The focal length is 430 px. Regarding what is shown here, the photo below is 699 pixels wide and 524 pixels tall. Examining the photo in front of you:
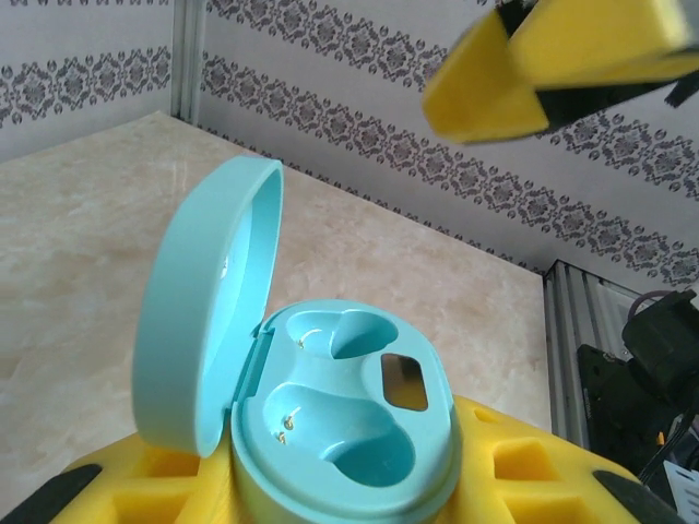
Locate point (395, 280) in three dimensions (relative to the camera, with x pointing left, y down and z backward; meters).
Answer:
(-0.069, 0.019, -0.555)

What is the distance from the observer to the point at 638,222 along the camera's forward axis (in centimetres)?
64.5

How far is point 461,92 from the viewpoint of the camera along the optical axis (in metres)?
0.18

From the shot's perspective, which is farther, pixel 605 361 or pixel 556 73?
pixel 605 361

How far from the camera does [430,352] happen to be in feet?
0.30

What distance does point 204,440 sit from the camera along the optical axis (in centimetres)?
6.2

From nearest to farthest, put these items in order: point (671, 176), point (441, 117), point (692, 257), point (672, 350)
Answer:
point (441, 117) → point (672, 350) → point (671, 176) → point (692, 257)

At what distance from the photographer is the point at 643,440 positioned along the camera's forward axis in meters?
0.43

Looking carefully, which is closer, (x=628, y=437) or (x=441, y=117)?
(x=441, y=117)

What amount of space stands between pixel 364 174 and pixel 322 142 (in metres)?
0.09

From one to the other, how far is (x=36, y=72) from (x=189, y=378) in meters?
0.66

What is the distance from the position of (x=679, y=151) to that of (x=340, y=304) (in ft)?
2.25

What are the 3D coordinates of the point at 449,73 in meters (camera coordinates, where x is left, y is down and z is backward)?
(-0.046, -0.082, -0.182)

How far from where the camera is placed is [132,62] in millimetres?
669

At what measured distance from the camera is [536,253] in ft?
2.37

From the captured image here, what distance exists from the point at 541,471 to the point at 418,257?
554 millimetres

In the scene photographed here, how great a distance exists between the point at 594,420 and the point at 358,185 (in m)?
0.51

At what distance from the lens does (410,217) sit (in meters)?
0.77

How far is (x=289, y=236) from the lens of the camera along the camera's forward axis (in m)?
0.57

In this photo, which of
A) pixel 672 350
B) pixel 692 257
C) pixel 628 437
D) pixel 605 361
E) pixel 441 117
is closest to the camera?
pixel 441 117

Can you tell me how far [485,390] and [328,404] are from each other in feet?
1.36

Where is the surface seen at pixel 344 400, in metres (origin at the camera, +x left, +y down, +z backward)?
(0.000, 0.024, -0.076)
